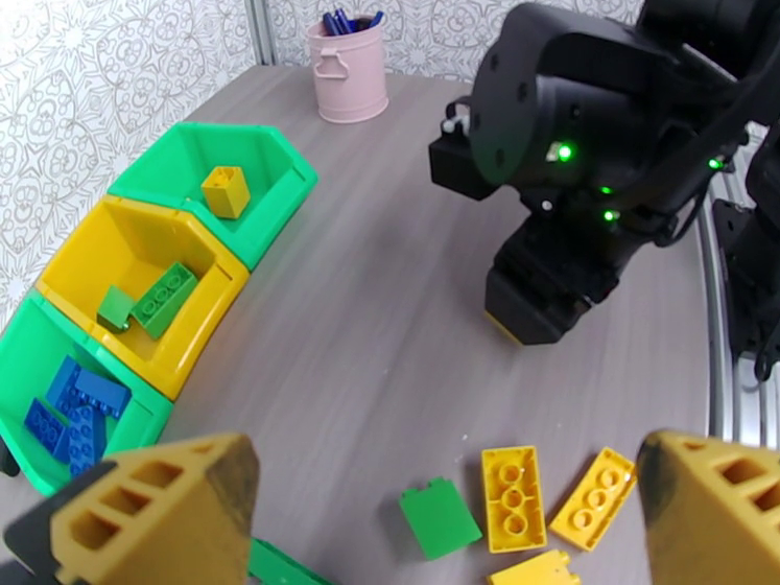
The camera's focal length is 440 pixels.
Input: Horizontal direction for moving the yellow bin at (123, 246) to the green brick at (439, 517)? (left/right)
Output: Right
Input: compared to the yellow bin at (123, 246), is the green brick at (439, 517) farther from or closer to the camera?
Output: Closer
